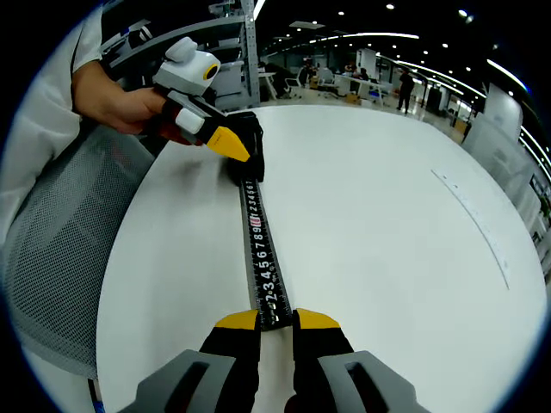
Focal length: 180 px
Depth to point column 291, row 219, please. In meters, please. 0.192 meters
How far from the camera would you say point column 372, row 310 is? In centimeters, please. 12.4 centimeters
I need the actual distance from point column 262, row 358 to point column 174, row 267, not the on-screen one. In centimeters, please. 11.9 centimeters
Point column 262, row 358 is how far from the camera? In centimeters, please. 10.5 centimeters
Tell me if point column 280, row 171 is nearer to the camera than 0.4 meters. Yes
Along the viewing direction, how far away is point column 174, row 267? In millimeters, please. 157 millimeters
